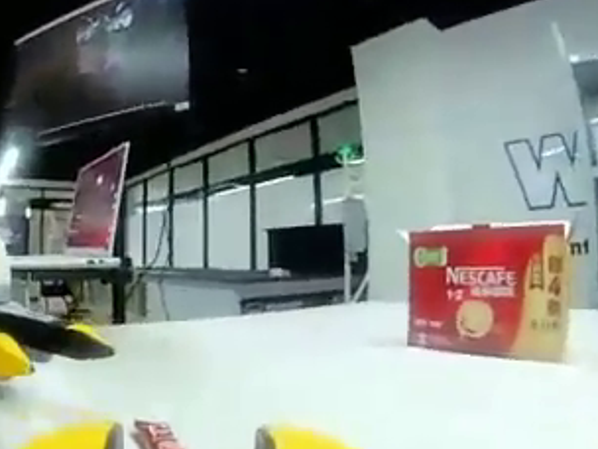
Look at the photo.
- Please report the distance between the lens and the spot at 87,119. In millimetres, please.
- Approx. 820 mm
- How far does the spot at 136,10 sit from the spot at 455,142, in millimetres?
- Approx. 2442 mm
- Depth of the spot at 176,373 from the viewer, in millimetres?
- Approx. 450 mm
- So how far away from us is the spot at 309,158 in this picture, in millimetres?
- Approx. 4455 mm
- Depth check: is the spot at 71,62 in front of the spot at 455,142 from the camera's point of view? Yes or no?
- Yes
- Could you check if the spot at 136,10 is closer to the camera than 2000 mm? Yes or no?
- Yes
- Can you tell how far the spot at 69,101 is from the camera, in millimetres?
- Approx. 838 mm
